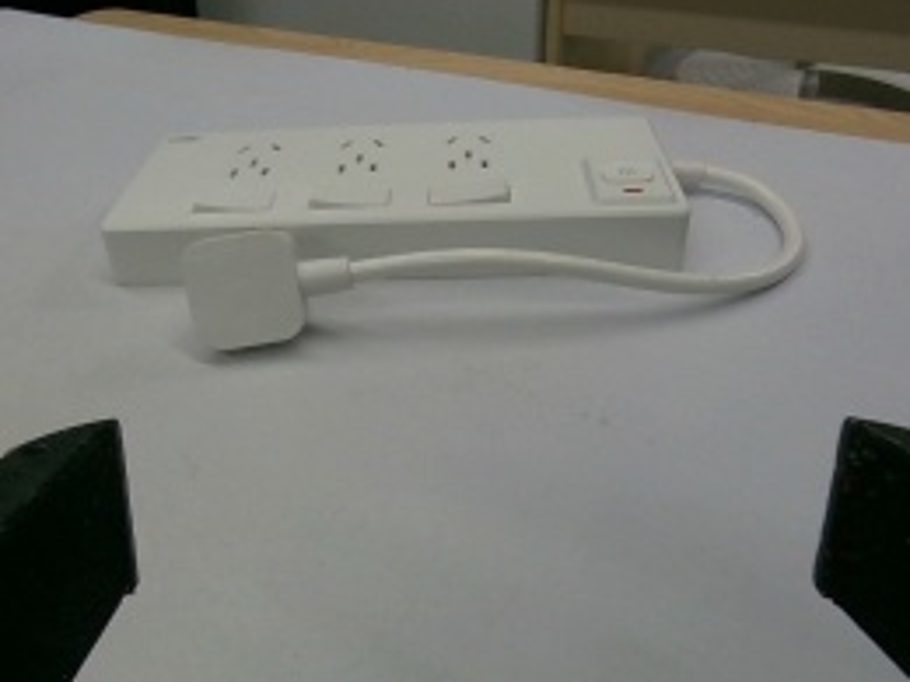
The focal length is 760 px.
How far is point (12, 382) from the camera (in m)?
0.25
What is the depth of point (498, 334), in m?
0.25
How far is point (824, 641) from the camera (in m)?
0.16
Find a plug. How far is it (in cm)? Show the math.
Location: (250, 285)
Opposite edges: (190, 299), (349, 273)
Apparent size = √((349 - 190)² + (299 - 273)²) = 161 px
True size ≈ 5.2 cm
Depth = focal length × true size / apparent size = 760 × 5.2 / 161 = 24.5 cm
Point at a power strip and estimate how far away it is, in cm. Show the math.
Location: (537, 183)
Opposite edges: (109, 210), (679, 191)
Apparent size = √((679 - 109)² + (210 - 191)²) = 570 px
True size ≈ 21.1 cm
Depth = focal length × true size / apparent size = 760 × 21.1 / 570 = 28.1 cm
